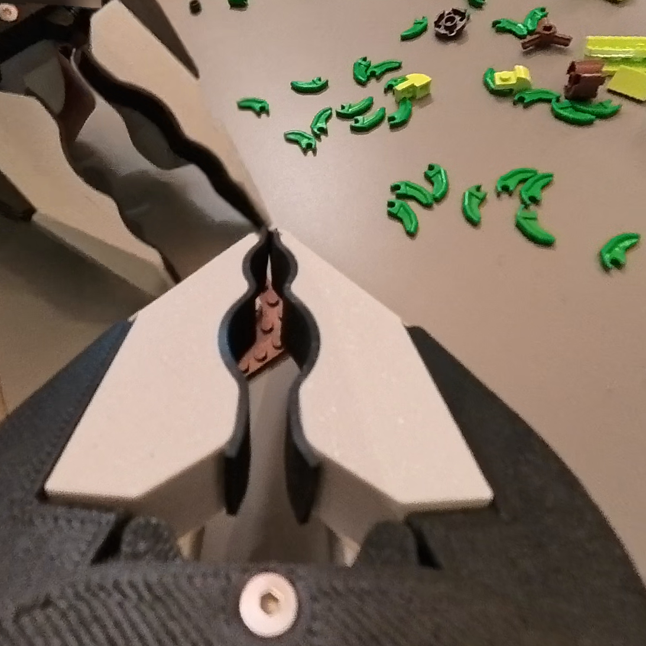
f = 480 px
Question: Please report the distance between the lens and the spot at pixel (640, 470).
(A) 6 in
(B) 12 in
Answer: A

Question: Which sits closer to the camera, the spot at pixel (362, 163) or the spot at pixel (4, 97), in this frame?
(A) the spot at pixel (4, 97)
(B) the spot at pixel (362, 163)
Answer: A

Question: Between the spot at pixel (225, 109) and the spot at pixel (80, 333), which is at greater depth?
(A) the spot at pixel (225, 109)
(B) the spot at pixel (80, 333)
Answer: A

Question: How far away does the spot at pixel (70, 72) sit from the point where this was shot?
(A) 7 in
(B) 5 in
Answer: A

Question: What's the depth to the spot at pixel (13, 615)?
(A) 4 in
(B) 2 in
(C) 8 in
Answer: B

Question: what is distance between the spot at pixel (13, 615) and the spot at pixel (80, 333)
(A) 13 in
(B) 3 in
(C) 6 in
(D) 2 in
Answer: C

